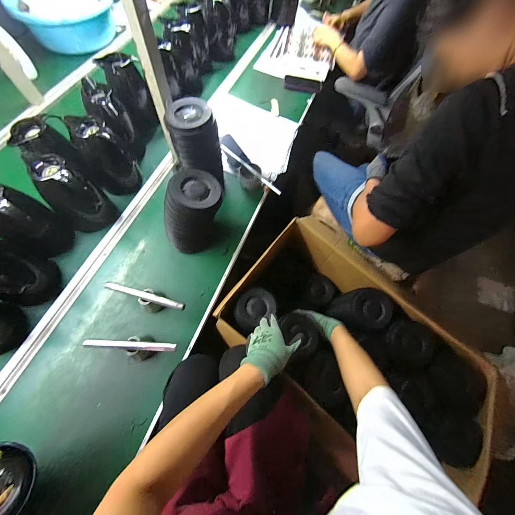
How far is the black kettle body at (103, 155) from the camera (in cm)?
68.4
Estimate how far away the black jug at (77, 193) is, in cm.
65.1
